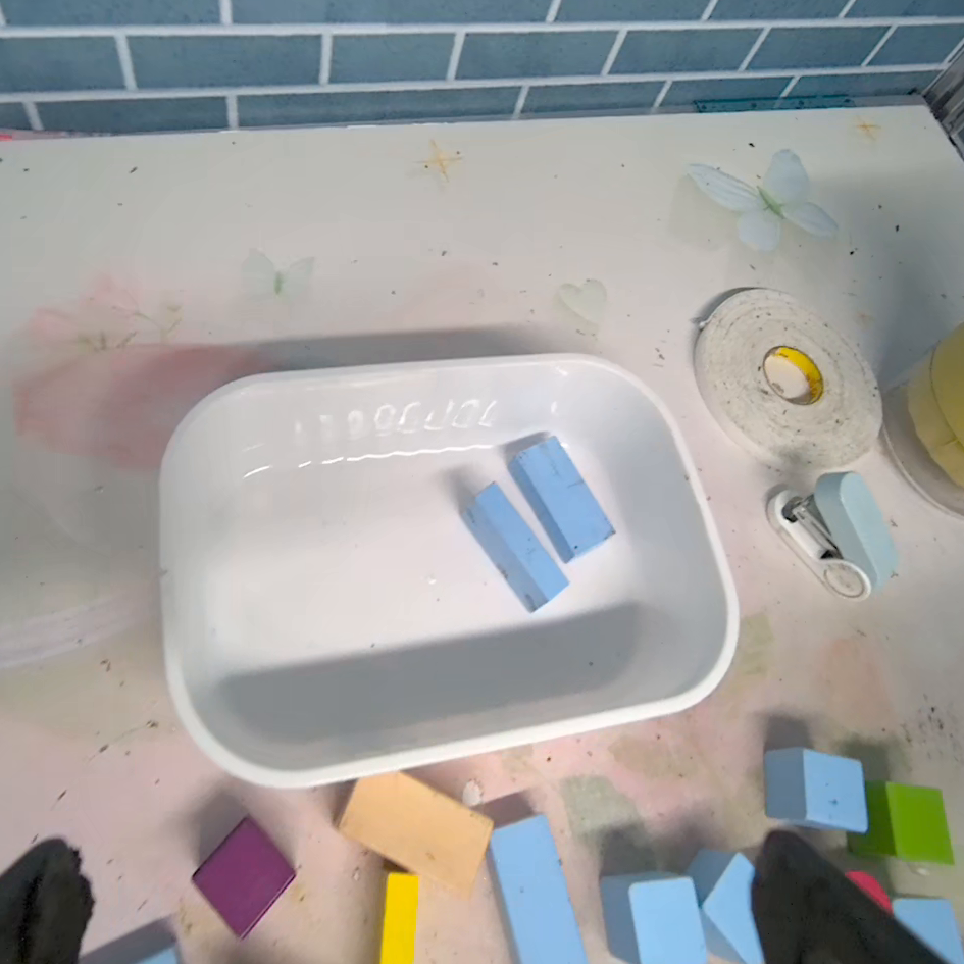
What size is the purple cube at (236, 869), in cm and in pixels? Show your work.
Real size ≈ 2.9 cm
Edges: (215, 849), (272, 903)
Size in the image = √((272 − 215)² + (903 − 849)²) = 79 px
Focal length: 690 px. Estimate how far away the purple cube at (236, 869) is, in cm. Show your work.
Distance = focal length × real size / size in the image = 690 × 2.9 / 79 = 25.3 cm
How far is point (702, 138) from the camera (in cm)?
53.4
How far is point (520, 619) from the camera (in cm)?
35.3
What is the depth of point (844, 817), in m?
0.314
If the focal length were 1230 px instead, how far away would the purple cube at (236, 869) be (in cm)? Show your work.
Distance = focal length × real size / size in the image = 1230 × 2.9 / 79 = 45.2 cm
